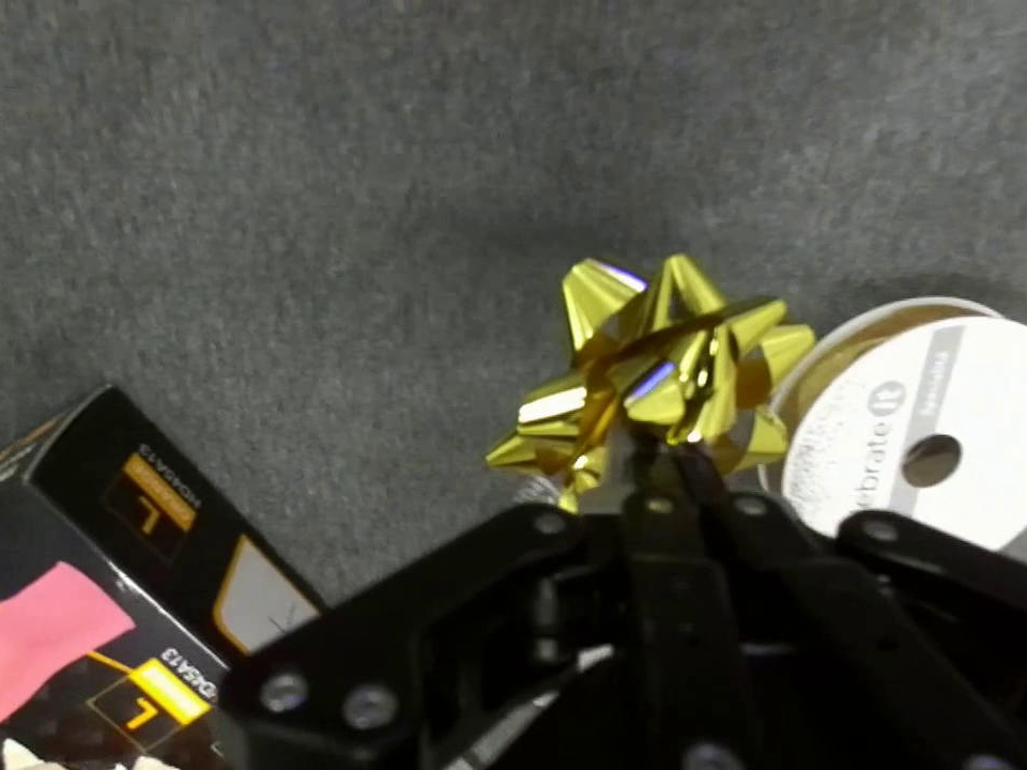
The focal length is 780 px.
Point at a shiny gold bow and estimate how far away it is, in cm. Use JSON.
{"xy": [685, 365], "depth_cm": 15.4}
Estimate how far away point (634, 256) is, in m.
0.23
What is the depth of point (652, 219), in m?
0.23
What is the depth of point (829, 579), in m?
0.10
